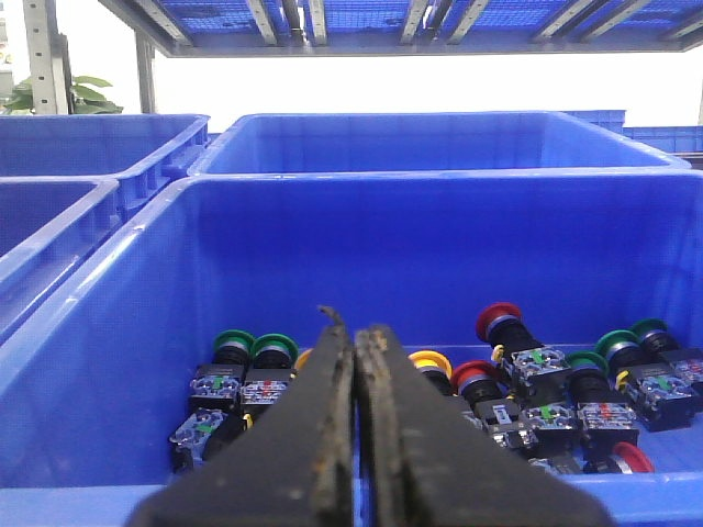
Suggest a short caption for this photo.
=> Gripper over a bin of round-capped parts
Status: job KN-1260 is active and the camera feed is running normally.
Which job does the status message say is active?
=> The active job is KN-1260.
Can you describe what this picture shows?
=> A dark gripper reaches toward a blue plastic bin holding a number of black parts with coloured round caps, with more blue bins around it.
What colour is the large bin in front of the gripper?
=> The bin is blue.
Estimate depth: the bright blue ribbed plastic crate @ [99, 329]. Roughly is fine.
=> Roughly 0.26 meters
The yellow-capped button @ [431, 363] to pixel [264, 467], how far? Roughly is fine.
=> Roughly 0.32 meters
